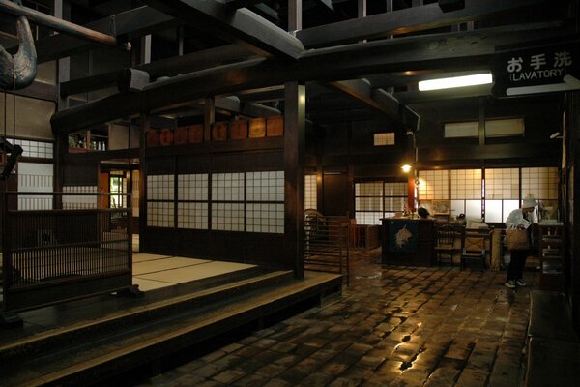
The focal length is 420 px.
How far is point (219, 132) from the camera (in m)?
8.12
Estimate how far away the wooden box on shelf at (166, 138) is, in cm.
898.8
